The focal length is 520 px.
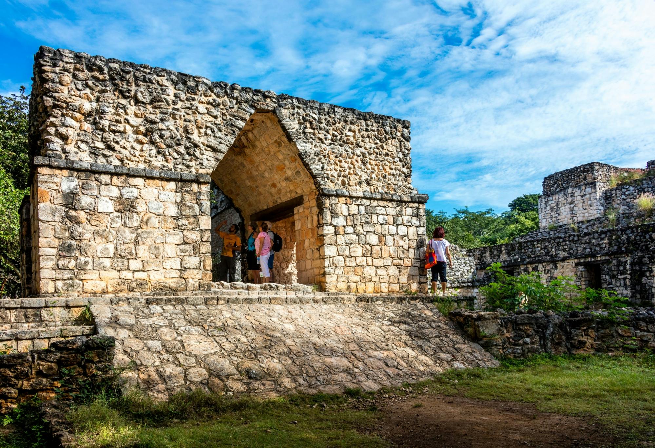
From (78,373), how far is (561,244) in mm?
16867

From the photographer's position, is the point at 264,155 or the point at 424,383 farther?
the point at 264,155

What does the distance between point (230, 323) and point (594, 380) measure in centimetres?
474

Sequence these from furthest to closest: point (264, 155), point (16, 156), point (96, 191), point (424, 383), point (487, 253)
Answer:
1. point (487, 253)
2. point (16, 156)
3. point (264, 155)
4. point (96, 191)
5. point (424, 383)

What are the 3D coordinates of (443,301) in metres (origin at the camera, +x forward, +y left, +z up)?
(9.79, -2.17, -1.46)

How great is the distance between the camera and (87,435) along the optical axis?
400 centimetres

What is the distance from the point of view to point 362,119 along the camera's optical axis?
11062 mm

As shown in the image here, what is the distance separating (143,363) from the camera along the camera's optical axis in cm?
560

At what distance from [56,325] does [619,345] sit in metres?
8.50

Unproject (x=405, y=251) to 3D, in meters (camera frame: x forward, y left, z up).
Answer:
(10.88, -1.62, -0.58)

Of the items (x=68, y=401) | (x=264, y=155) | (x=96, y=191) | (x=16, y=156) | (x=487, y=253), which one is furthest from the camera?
(x=487, y=253)

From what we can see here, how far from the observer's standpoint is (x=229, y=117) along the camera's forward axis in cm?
945

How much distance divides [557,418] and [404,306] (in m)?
4.47

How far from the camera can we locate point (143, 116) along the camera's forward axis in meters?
8.64

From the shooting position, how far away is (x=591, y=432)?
4555mm

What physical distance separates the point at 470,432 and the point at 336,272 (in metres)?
5.63

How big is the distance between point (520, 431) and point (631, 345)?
5.08m

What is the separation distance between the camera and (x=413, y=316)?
8883mm

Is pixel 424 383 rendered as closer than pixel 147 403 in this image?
No

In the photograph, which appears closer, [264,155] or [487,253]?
[264,155]

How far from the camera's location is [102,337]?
5277mm

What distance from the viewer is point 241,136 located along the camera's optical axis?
36.0 feet

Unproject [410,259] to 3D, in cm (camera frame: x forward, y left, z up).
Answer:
(1091, -174, -75)
